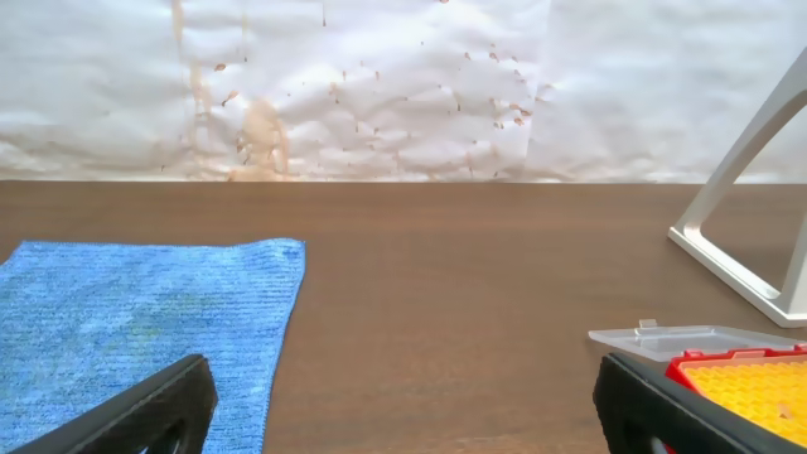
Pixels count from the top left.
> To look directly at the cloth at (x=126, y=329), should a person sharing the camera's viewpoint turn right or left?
Left.
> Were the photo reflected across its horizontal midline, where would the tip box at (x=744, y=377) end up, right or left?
Right.
